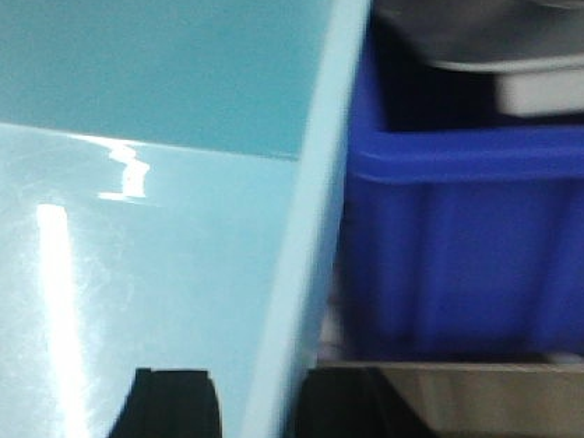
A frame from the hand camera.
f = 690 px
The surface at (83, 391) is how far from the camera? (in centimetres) It's roughly 19.8 centimetres from the lens.
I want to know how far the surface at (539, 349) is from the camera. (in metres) Looks like 0.422 metres.
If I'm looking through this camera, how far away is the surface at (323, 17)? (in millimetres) It's roughly 200 millimetres from the lens.
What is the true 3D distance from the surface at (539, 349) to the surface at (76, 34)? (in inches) Around 12.8 inches.
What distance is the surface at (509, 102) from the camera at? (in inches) Close to 12.9 inches.
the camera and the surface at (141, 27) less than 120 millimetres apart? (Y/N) N
